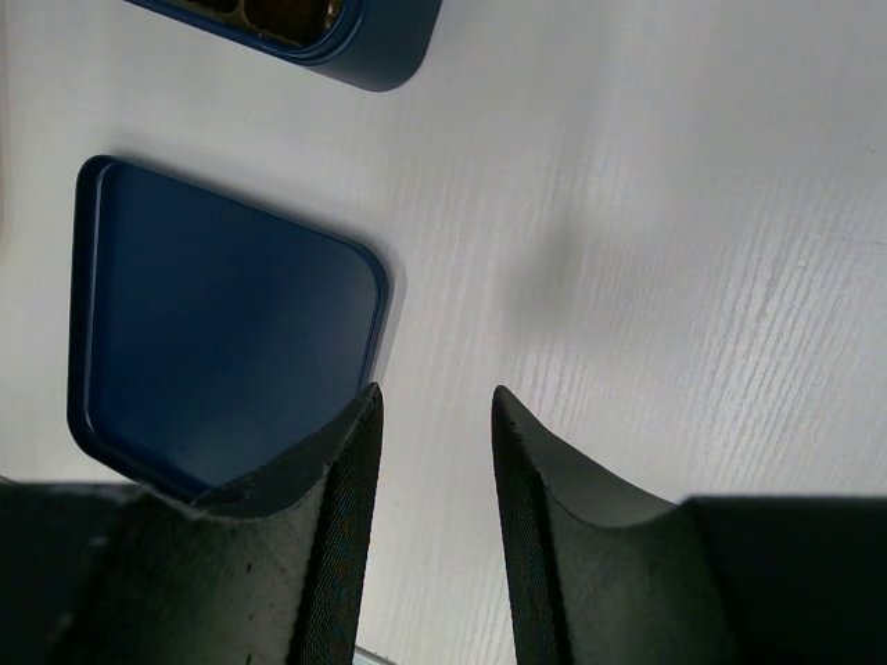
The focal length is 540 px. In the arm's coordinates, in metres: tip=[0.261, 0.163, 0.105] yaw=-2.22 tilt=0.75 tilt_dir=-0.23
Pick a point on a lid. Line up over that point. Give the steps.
Lid: pixel (226, 319)
Spot straight below the gripper: (513, 333)
Gap right in the picture ~ -0.153 m
Gap up in the picture ~ -0.004 m
Picture right, in the arm's axes = (cos(yaw), sin(yaw)) = (cos(-2.22), sin(-2.22)) = (-0.605, -0.797)
Picture up, in the arm's axes = (-sin(yaw), cos(yaw)) = (0.797, -0.605)
Move = gap right * picture right + gap up * picture up = -0.153 * (-0.605, -0.797) + (-0.004) * (0.797, -0.605) = (0.089, 0.124) m
Goal = tip + move = (0.261, 0.163) + (0.089, 0.124) = (0.350, 0.287) m
Length of the move = sqrt(0.089**2 + 0.124**2) = 0.153 m
Lined up before the move (within 0.02 m)? 0.153 >= 0.02, so no
